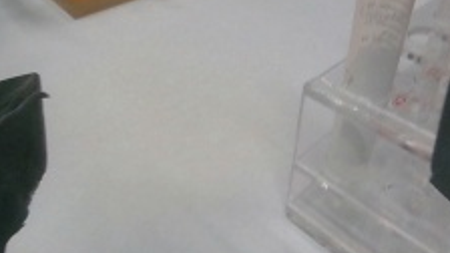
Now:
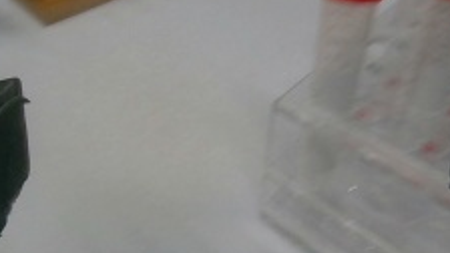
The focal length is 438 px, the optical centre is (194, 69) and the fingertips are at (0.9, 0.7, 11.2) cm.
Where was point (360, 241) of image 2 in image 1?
[395, 243]
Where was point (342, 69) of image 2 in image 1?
[381, 50]
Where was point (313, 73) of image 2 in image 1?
[348, 58]
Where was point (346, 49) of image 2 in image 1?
[386, 27]
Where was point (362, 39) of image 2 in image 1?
[405, 16]
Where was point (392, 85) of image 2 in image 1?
[435, 74]
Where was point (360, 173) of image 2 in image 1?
[397, 169]
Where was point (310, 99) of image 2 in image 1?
[344, 84]
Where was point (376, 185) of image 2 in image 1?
[413, 183]
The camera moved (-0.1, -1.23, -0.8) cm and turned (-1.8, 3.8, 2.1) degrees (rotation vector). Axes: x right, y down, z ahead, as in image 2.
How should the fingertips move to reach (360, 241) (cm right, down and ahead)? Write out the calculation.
Match in image 1: (395, 243)
Lens distortion: small
With the camera's turn undone = (395, 243) rotated by (1.8, -3.8, -2.1) degrees = (364, 216)
Disparity in y = 216 - 241 = -25 px
Pixels from centre = 216 - 69 = 147 px
Depth = (focal length * move down - pixels from centre * move ahead) / disparity = (438 * (-1.23) - 147 * (-0.8)) / (-25) = (-538.74 - (-117.6)) / (-25) = -421.14 / (-25) = 16.8 cm
Right of the camera = (x - centre x) * depth / focal length = (360 - 194) * 16.8 / 438 = 6.4 cm
Down from the camera = (y - centre y) * depth / focal length = (241 - 69) * 16.8 / 438 = 6.6 cm
From the fingertips = (right, down, depth) - fingertips = (6.4, 6.6, 16.8) - (0.9, 0.7, 11.2) = (5.5, 5.9, 5.6) cm
Between the fingers? no
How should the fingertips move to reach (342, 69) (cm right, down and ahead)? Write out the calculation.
Match in image 1: (381, 50)
Lens distortion: small
With the camera's turn undone = (381, 50) rotated by (1.8, -3.8, -2.1) degrees = (347, 31)
Disparity in y = 31 - 69 = -38 px
Pixels from centre = 31 - 69 = -38 px
Depth = (focal length * move down - pixels from centre * move ahead) / disparity = (438 * (-1.23) - (-38) * (-0.8)) / (-38) = (-538.74 - 30.4) / (-38) = -569.14 / (-38) = 15.0 cm
Right of the camera = (x - centre x) * depth / focal length = (342 - 194) * 15.0 / 438 = 5.1 cm
Down from the camera = (y - centre y) * depth / focal length = (69 - 69) * 15.0 / 438 = 0.0 cm
From the fingertips = (right, down, depth) - fingertips = (5.1, 0.0, 15.0) - (0.9, 0.7, 11.2) = (4.2, -0.7, 3.8) cm
Between the fingers? no
